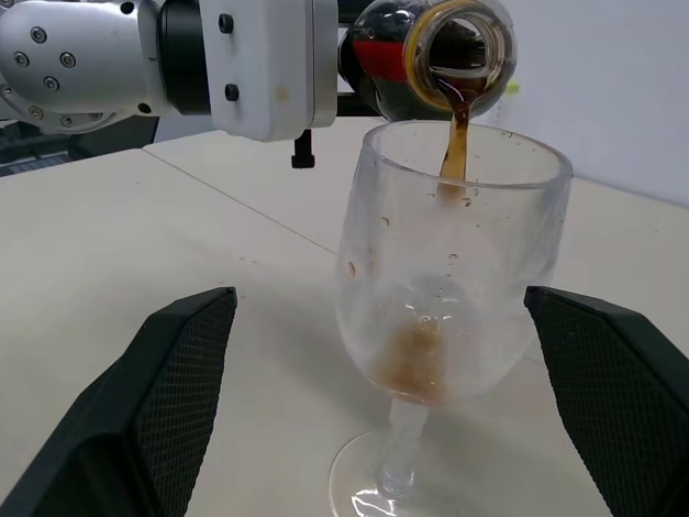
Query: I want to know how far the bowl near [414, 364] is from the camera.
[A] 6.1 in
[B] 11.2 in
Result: [A]
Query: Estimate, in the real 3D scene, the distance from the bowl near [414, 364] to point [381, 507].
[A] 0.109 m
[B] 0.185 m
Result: [A]
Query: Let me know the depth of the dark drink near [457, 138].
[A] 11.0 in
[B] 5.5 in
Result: [B]
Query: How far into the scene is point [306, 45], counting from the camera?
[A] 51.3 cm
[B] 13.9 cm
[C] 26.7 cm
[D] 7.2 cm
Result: [B]
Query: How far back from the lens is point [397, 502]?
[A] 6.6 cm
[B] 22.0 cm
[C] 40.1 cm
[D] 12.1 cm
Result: [B]
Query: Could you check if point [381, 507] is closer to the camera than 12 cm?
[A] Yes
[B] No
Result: [B]
